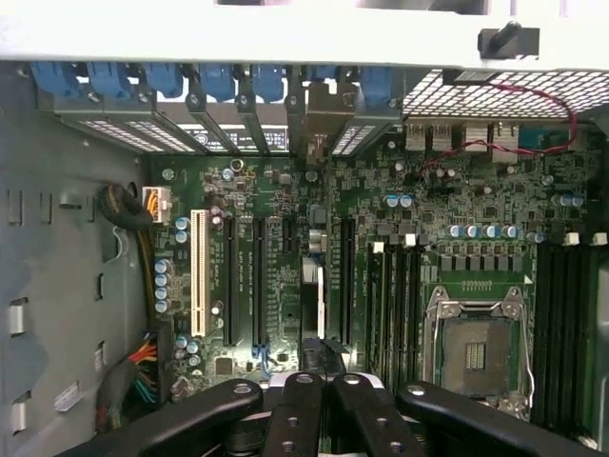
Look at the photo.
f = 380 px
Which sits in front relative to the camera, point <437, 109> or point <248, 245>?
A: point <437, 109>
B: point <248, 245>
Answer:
A
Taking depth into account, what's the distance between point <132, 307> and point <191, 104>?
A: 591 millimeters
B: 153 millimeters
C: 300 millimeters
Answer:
B
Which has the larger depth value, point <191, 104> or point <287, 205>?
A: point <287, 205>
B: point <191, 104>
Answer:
A
